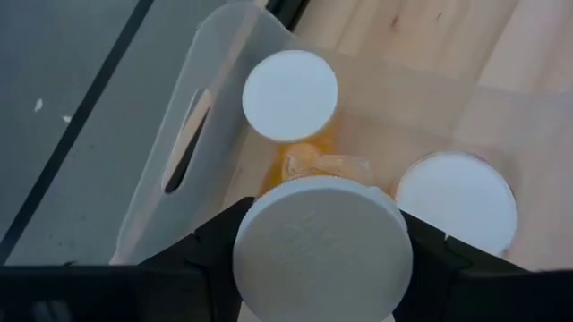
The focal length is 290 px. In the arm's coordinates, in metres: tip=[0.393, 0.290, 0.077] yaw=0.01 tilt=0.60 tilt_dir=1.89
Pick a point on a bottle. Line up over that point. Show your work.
Bottle: at (321, 255)
Where the gripper would land: (315, 214)
Error right in the picture ≈ 0.006 m
Error up in the picture ≈ -0.011 m
Picture right, in the arm's axes = (cos(yaw), sin(yaw)) = (cos(0.01), sin(0.01)) = (1.000, 0.010)
Picture up, in the arm's axes = (-sin(yaw), cos(yaw)) = (-0.010, 1.000)
Move = error right × picture right + error up × picture up = 0.006 × (1.000, 0.010) + (-0.011) × (-0.010, 1.000) = (0.006, -0.011) m
Target = tip + move = (0.393, 0.290) + (0.006, -0.011) = (0.399, 0.279) m
Length of the move = √(0.006² + (-0.011)²) = 0.013 m
Lined up already (within 0.02 m)? 0.013 < 0.02, so yes
